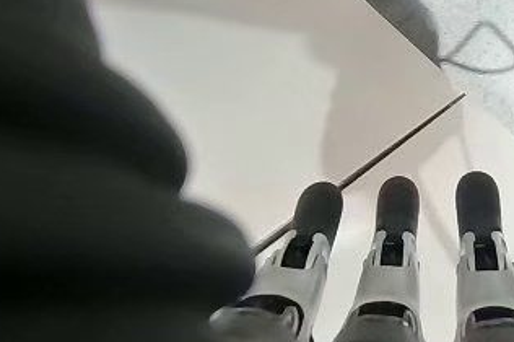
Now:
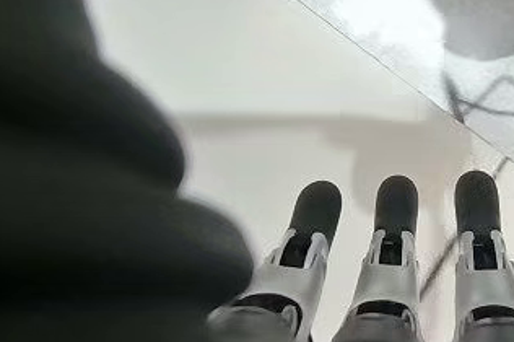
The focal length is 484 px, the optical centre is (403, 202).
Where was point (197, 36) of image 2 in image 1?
out of view
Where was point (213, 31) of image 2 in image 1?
out of view
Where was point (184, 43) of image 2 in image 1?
out of view
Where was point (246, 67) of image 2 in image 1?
out of view
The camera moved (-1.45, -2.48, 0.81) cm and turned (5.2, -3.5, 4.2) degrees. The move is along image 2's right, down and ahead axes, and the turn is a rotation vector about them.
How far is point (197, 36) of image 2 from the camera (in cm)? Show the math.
Match in image 1: out of view, so can't triangulate
Depth ≈ 31.3 cm
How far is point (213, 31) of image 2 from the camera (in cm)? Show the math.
Match in image 1: out of view, so can't triangulate
Depth ≈ 33.3 cm
